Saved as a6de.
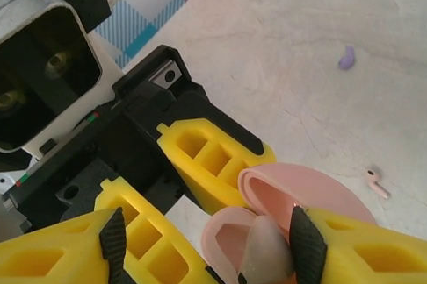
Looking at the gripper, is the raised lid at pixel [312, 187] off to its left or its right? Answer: right
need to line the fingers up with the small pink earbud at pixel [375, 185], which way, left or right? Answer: right
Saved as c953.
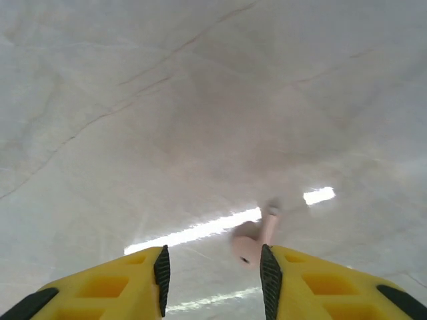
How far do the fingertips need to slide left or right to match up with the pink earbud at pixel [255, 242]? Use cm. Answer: right: 2.1
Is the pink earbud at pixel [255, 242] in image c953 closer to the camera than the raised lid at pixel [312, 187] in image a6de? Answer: No.
